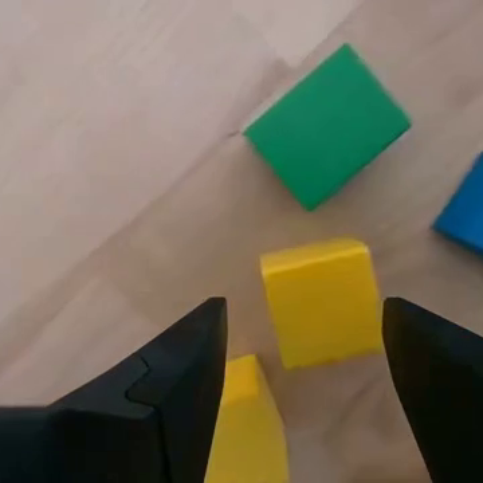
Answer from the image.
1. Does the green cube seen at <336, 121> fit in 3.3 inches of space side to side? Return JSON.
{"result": true}
